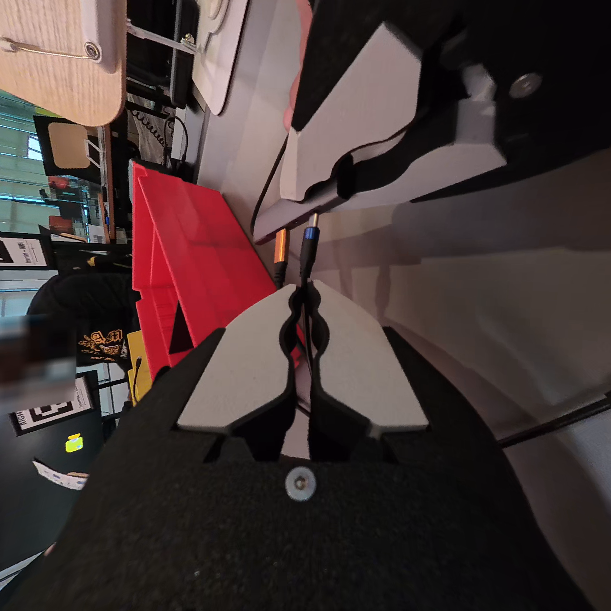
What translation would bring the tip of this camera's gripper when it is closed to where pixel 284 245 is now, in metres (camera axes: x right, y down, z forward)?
(-0.012, -0.027, 0.015)

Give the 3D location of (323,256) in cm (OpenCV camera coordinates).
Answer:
(1.5, -4.2, 21.7)

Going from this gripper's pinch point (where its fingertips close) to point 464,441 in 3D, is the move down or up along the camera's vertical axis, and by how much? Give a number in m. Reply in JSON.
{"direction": "down", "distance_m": 0.042}

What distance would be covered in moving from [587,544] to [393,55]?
0.636 feet

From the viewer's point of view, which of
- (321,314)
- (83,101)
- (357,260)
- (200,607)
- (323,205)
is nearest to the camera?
(200,607)

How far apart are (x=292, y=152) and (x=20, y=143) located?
7.439 meters

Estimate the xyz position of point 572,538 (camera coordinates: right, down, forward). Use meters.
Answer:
(0.116, 0.101, 0.112)

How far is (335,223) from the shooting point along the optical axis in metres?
0.203

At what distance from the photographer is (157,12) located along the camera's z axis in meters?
1.139

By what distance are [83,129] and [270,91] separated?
2.649 metres

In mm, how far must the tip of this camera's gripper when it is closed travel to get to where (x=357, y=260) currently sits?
66

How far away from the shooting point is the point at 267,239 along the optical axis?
0.184 meters

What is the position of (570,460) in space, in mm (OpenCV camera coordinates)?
(114, 66, 110)

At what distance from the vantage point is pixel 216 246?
267 millimetres

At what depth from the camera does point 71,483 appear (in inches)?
64.98

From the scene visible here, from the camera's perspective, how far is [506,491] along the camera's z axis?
0.169ft

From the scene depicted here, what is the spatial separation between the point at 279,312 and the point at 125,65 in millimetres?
330

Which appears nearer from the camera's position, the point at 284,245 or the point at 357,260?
the point at 284,245

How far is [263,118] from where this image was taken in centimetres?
26.8

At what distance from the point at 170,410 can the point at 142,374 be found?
0.774 m

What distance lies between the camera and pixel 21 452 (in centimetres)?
259.5

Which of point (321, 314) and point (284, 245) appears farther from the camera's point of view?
point (284, 245)

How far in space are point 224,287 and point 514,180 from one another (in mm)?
204

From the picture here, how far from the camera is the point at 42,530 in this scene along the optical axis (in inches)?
93.44

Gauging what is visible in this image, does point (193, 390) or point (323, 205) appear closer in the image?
point (193, 390)

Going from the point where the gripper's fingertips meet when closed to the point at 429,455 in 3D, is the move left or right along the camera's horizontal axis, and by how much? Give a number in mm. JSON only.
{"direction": "right", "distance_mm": 29}

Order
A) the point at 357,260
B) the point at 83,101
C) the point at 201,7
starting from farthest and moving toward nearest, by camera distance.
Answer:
the point at 201,7 → the point at 83,101 → the point at 357,260
